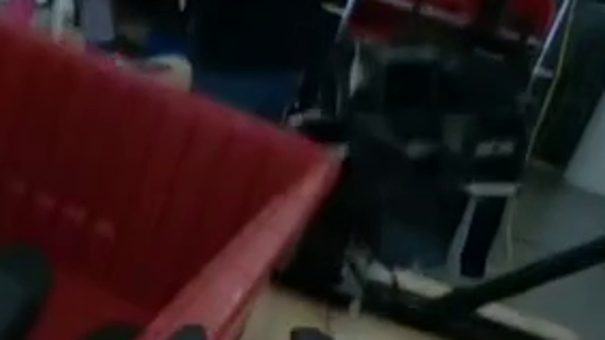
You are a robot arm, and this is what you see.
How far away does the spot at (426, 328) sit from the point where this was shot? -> Maybe 31.7 in.
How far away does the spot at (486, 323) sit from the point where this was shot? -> Maybe 32.8 in.
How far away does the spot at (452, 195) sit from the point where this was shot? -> Maybe 24.2 in.
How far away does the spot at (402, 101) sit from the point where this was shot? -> Maybe 24.6 in.
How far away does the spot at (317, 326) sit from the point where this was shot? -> Maybe 28.3 in.
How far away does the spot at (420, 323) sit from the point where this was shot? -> Maybe 31.7 in.
